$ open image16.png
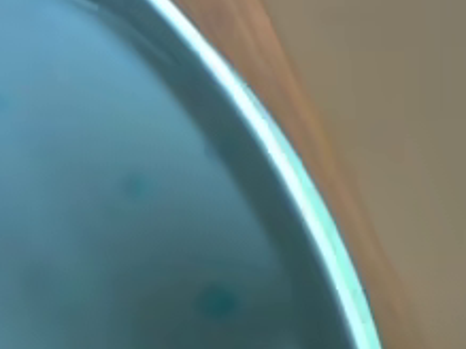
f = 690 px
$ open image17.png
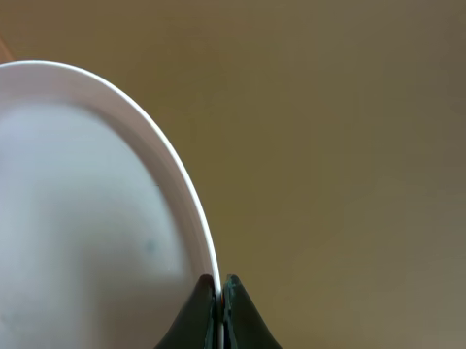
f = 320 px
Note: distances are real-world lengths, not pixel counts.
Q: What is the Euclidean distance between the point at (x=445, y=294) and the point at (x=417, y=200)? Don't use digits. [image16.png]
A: four inches
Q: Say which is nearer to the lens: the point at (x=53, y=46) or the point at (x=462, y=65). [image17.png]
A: the point at (x=462, y=65)
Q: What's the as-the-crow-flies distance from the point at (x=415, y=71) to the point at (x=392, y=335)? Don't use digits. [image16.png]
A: ten inches
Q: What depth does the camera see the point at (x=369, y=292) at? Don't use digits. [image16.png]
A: twenty-four inches
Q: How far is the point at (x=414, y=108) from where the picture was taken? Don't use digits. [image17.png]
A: sixteen inches
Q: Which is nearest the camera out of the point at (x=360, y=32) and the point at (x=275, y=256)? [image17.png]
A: the point at (x=360, y=32)
